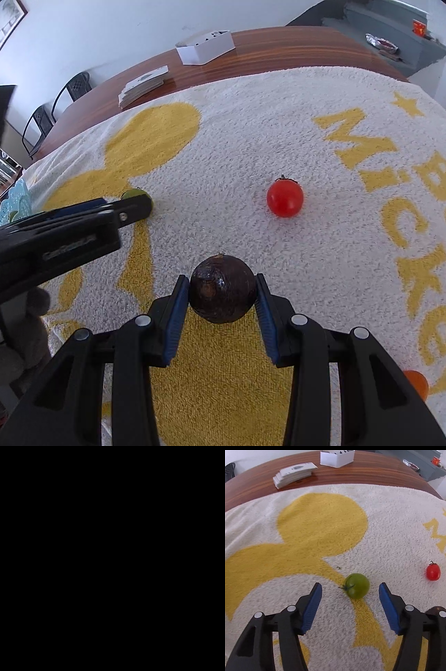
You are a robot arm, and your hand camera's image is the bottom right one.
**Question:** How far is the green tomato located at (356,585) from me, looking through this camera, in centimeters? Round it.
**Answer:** It's 12 centimeters away.

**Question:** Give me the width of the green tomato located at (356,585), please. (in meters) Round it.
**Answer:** Probably around 0.03 meters.

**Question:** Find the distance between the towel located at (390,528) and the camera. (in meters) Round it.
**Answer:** About 0.19 meters.

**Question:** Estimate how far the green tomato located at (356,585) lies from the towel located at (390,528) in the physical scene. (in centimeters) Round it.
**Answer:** They're about 12 centimeters apart.

